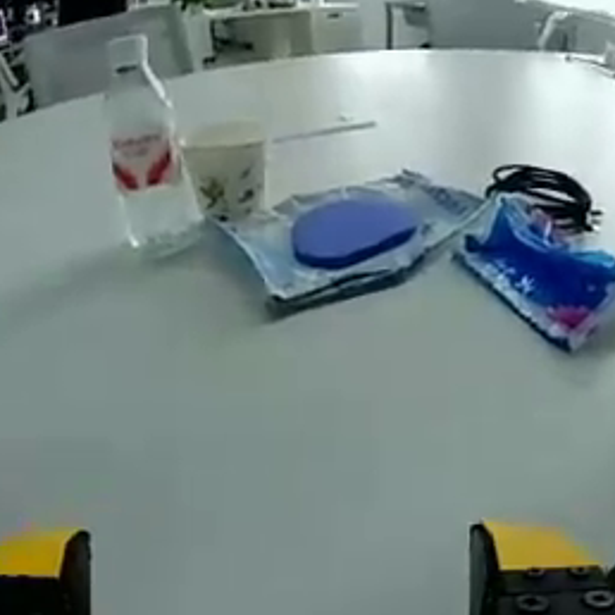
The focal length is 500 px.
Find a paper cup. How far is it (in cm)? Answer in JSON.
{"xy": [225, 156], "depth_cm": 37.2}
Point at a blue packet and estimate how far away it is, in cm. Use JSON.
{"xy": [575, 292], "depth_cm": 30.0}
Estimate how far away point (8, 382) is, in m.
0.292
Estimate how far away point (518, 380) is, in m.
0.268
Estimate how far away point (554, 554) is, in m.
0.088
